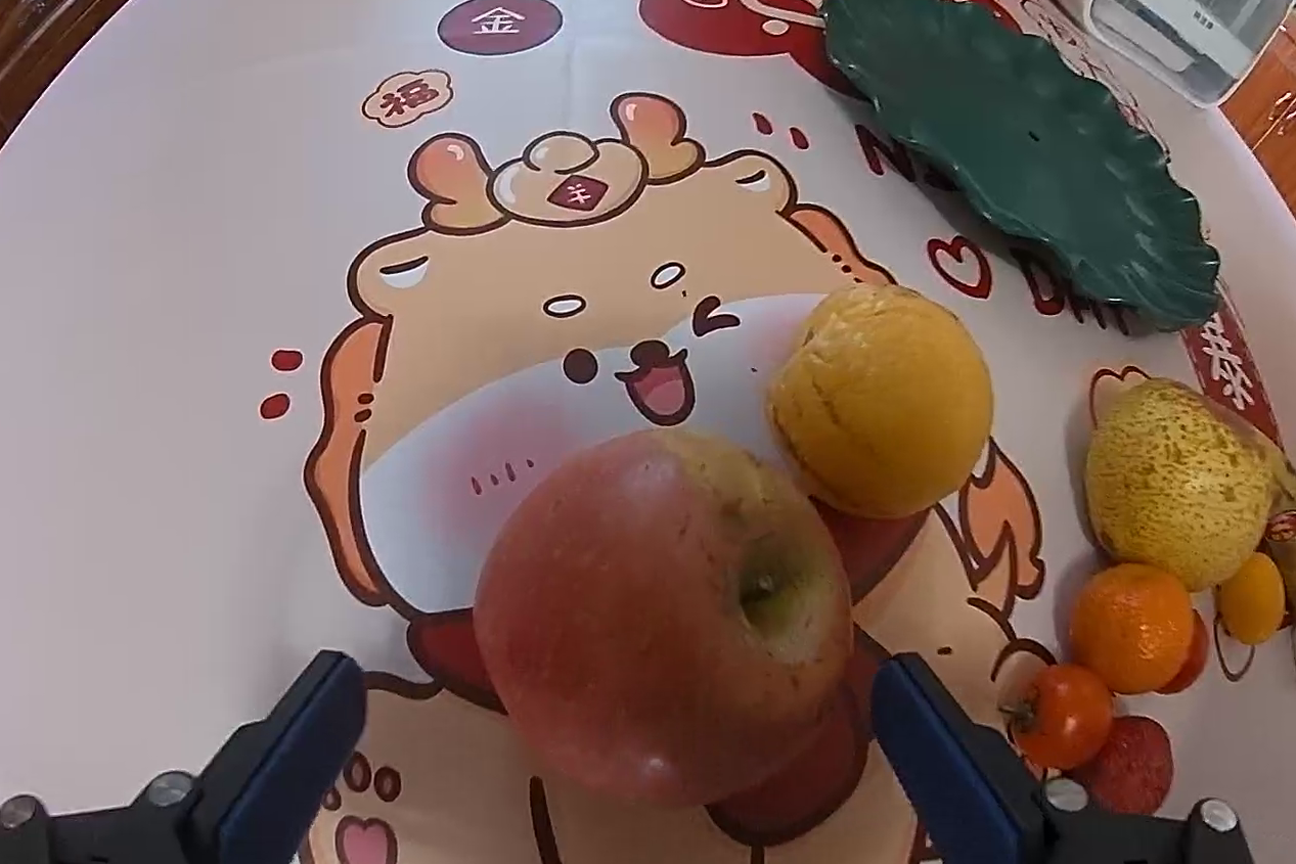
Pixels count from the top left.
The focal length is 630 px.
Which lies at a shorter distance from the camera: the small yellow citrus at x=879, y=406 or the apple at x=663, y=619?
Pretty sure it's the apple.

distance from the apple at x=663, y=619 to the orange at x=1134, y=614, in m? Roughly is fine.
Roughly 0.13 m in a straight line.

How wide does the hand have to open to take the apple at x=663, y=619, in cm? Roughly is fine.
Looks like 6 cm.

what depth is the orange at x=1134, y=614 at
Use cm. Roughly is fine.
It's 12 cm away.

